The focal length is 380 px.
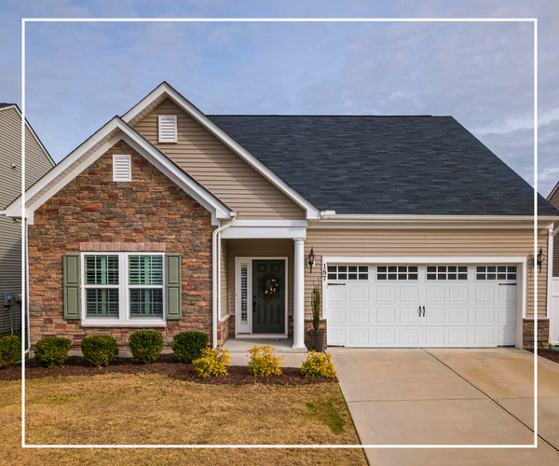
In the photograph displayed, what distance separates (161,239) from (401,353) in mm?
6308

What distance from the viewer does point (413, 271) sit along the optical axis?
9.91 metres

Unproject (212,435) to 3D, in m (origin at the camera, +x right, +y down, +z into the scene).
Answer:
(-0.88, 2.66, 5.03)

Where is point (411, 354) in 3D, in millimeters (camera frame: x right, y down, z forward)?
(3165, 2919, 9180)

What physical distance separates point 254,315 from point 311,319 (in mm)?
1901

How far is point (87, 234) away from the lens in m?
8.73

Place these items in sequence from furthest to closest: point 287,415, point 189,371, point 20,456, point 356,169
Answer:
point 356,169 > point 189,371 > point 287,415 > point 20,456

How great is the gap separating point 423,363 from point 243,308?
4.81 meters

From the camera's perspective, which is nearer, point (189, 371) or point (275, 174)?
point (189, 371)

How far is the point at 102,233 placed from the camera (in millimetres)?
8719

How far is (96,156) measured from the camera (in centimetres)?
862

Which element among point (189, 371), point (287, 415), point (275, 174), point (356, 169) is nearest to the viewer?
point (287, 415)

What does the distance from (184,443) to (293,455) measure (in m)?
1.40

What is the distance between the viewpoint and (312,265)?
9.56 meters

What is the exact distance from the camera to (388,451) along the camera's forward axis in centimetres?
472

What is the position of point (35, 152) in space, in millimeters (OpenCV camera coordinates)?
(-9875, -3267, 15500)

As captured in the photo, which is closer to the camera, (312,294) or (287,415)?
(287,415)

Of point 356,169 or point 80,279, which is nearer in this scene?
point 80,279

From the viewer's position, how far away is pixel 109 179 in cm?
867

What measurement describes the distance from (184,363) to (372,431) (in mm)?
4426

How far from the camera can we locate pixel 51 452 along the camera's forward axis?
15.5 feet

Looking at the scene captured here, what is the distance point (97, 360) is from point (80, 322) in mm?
1277

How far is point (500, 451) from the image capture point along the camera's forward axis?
4758 mm
